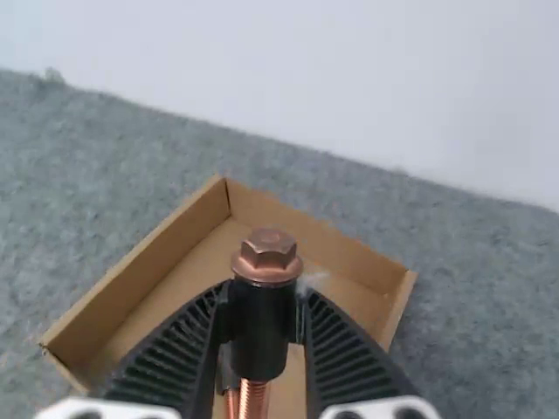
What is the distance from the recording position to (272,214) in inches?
11.08

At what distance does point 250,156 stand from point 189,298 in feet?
0.499

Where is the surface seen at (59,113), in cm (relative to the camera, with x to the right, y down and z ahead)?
(-22.6, -9.6, 39.1)

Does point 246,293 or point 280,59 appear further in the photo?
point 280,59

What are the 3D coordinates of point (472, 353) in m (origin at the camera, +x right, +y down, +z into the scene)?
(0.119, 0.093, 0.255)

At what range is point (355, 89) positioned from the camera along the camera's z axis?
32.1 centimetres

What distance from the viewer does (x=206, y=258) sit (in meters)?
0.287

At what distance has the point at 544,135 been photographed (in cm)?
30.1

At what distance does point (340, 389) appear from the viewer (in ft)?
0.265

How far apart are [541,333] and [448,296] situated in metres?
0.063

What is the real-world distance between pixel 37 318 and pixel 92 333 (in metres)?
0.055

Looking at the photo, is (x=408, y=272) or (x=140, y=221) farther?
(x=140, y=221)

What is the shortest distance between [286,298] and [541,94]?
0.267 metres

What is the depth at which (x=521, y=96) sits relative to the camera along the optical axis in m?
0.285

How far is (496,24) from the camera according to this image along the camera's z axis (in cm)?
25.7

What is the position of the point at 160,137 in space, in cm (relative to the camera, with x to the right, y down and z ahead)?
(-12.2, -7.0, 37.7)

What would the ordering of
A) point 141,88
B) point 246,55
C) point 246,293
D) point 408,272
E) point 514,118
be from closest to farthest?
point 246,293
point 408,272
point 514,118
point 246,55
point 141,88

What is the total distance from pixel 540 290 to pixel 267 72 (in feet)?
0.892

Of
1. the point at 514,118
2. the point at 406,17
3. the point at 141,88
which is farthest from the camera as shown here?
the point at 141,88

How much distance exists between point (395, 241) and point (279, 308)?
0.216 metres

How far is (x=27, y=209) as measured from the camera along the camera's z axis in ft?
1.024

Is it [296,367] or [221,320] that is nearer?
[221,320]

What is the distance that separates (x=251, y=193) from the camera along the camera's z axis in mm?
282
